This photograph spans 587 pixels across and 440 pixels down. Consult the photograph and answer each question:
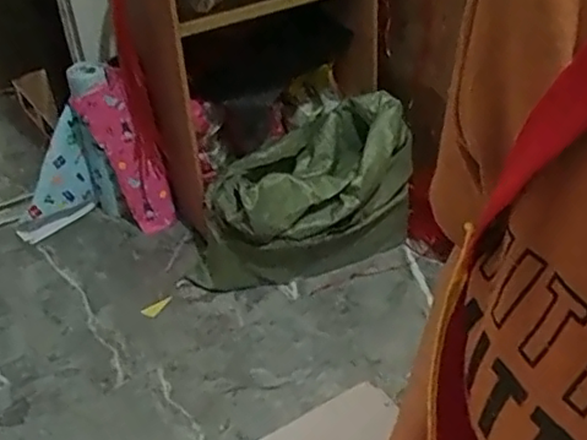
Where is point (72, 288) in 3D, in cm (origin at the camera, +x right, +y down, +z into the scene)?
(-63.3, 19.6, 199.4)

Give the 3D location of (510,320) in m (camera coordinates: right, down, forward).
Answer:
(0.076, 0.035, 0.242)

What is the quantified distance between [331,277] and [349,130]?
0.421m

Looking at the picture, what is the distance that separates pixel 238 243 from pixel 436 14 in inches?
30.78

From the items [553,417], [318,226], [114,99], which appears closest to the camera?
[553,417]

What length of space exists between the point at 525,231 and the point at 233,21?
5.286 ft

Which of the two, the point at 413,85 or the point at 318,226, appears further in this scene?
the point at 413,85

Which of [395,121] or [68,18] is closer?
[395,121]

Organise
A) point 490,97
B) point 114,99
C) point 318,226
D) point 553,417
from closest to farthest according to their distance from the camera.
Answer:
point 553,417 → point 490,97 → point 318,226 → point 114,99

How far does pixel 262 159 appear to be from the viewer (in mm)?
1922

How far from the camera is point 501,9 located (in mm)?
260

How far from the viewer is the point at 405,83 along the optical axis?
2.089m

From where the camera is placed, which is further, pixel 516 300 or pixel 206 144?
pixel 206 144

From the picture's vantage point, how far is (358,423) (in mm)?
528

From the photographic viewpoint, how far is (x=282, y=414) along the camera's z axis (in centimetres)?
162.6

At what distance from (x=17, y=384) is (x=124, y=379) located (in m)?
0.260

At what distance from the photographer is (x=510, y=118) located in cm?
25.9

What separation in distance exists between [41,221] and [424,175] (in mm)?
1230

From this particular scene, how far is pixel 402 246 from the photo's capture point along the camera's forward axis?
2039 mm

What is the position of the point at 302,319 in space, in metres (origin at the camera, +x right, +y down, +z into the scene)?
(0.023, 0.267, 1.867)

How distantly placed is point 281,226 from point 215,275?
0.357 metres

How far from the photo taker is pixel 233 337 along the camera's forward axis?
1856 millimetres

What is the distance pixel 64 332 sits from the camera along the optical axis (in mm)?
1870
